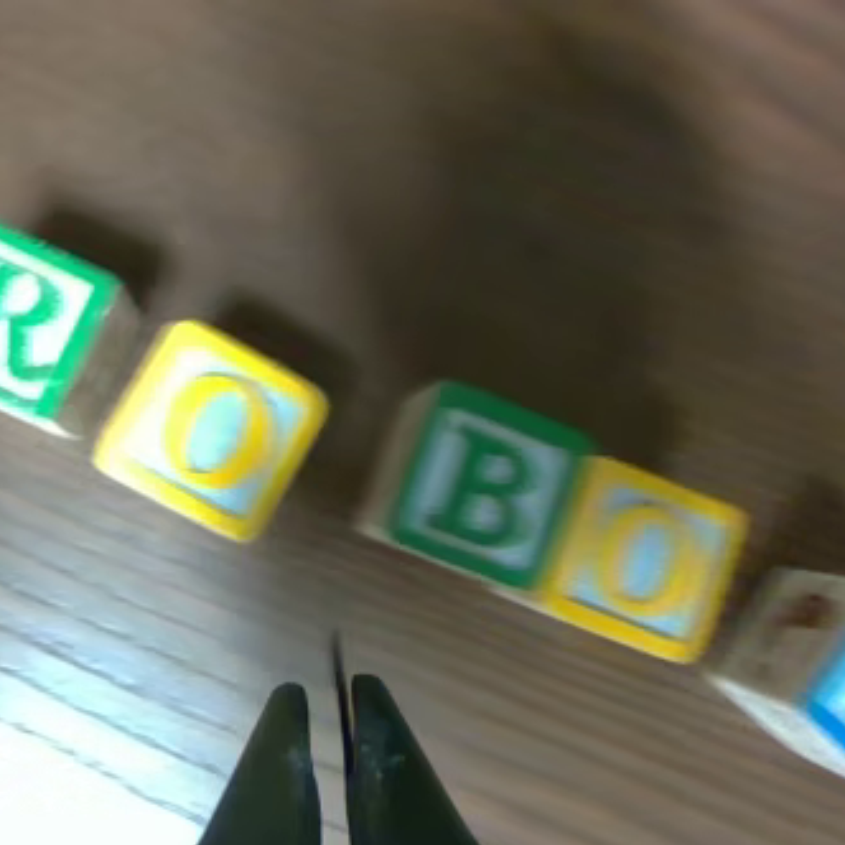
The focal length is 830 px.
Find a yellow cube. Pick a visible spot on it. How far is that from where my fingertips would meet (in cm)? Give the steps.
Where the fingertips would meet: pixel (308, 758), depth ≈ 9.5 cm
Yellow cube: pixel (637, 581), depth ≈ 14.5 cm
Forward = object depth - fingertip depth = 14.5 - 9.5 = 5.0 cm
Right of the fingertips ≈ 5.8 cm
Down from the fingertips ≈ -1.2 cm
Total distance = sqrt(forward^2 + right^2 + down^2) = sqrt(5.0^2 + 5.8^2 + (-1.2)^2) = 7.8 cm
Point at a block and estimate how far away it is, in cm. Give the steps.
Position in the image: (220, 416)
Edge pixels: (130, 385), (293, 475)
Apparent size = sqrt((293 - 130)^2 + (475 - 385)^2) = 186 px
Real size ≈ 3.2 cm
Distance from the camera = focal length * real size / apparent size = 830 * 3.2 / 186 = 14.3 cm
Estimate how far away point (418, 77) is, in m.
0.18
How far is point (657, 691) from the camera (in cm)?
17.6
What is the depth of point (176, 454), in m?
0.14
